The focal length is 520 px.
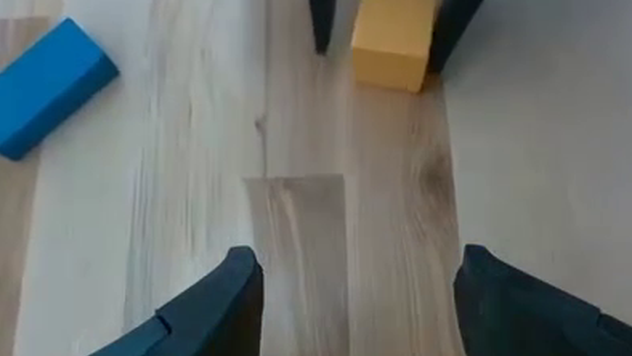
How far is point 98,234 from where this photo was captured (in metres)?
0.208

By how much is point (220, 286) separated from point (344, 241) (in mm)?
119

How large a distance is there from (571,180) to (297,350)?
0.124 m

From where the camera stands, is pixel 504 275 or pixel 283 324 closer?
pixel 504 275

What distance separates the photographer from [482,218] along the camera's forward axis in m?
0.201

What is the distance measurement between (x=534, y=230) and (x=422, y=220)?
0.042 meters

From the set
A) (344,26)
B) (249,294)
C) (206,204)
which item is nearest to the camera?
(249,294)

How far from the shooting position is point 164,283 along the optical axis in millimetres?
201

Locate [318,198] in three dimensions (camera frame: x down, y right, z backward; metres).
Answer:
(0.008, 0.001, -0.208)

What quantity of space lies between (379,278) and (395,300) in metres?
0.010

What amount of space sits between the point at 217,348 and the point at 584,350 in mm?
47

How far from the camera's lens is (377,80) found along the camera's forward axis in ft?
0.706

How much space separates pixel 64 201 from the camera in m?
0.214

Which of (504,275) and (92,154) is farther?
(92,154)

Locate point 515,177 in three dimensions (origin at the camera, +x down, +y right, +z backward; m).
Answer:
(0.000, 0.078, -0.205)

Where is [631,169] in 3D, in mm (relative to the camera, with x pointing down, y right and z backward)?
(-3, 123, -203)

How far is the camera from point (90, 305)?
7.85 inches

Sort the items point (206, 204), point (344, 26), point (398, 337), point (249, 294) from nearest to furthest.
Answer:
point (249, 294) → point (398, 337) → point (206, 204) → point (344, 26)

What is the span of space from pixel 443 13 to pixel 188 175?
0.391ft

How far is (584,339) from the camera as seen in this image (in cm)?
6.7

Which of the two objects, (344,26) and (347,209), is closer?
(347,209)

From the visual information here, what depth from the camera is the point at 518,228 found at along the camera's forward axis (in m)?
0.199

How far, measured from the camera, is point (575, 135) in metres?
0.208
